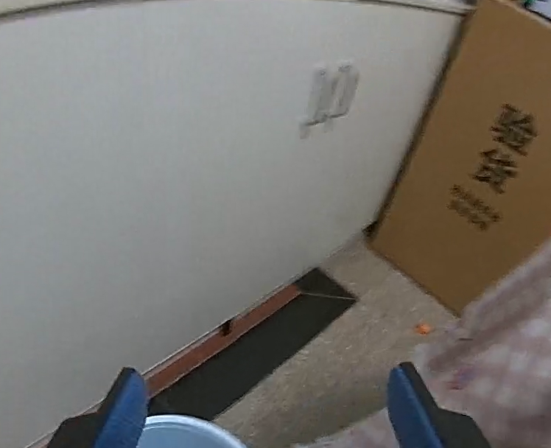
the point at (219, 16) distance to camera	45.5 cm
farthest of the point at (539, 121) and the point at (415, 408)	the point at (539, 121)
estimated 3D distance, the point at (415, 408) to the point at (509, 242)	113.7 cm
